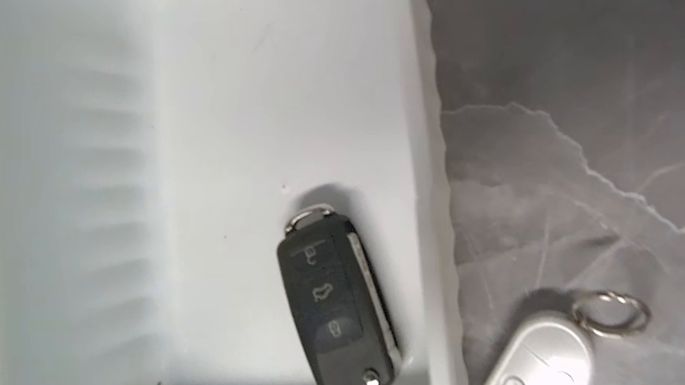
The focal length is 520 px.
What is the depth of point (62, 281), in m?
0.195
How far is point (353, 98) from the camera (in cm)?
20.7
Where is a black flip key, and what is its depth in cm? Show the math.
Pixel: (335, 302)
Edges: (293, 317), (378, 289)
Apparent size = √((378 − 293)² + (317 − 289)²) = 89 px
True size ≈ 3.3 cm
Depth = focal length × true size / apparent size = 520 × 3.3 / 89 = 19.3 cm
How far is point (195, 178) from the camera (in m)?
0.227
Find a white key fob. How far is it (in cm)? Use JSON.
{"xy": [541, 376], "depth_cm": 17.9}
